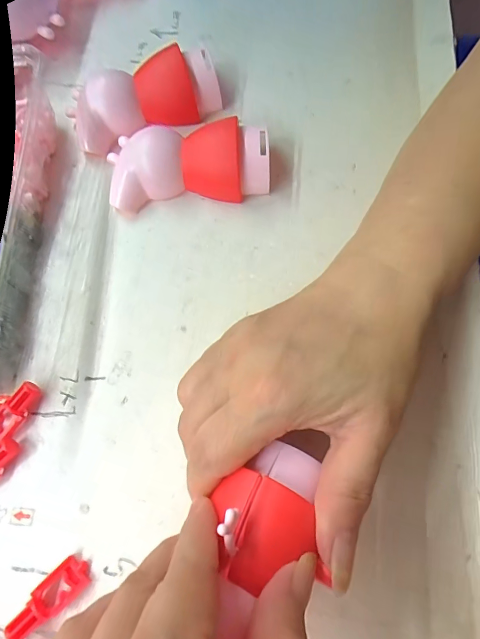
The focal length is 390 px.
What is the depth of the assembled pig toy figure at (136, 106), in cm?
26.1
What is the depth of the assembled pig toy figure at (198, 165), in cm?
24.4
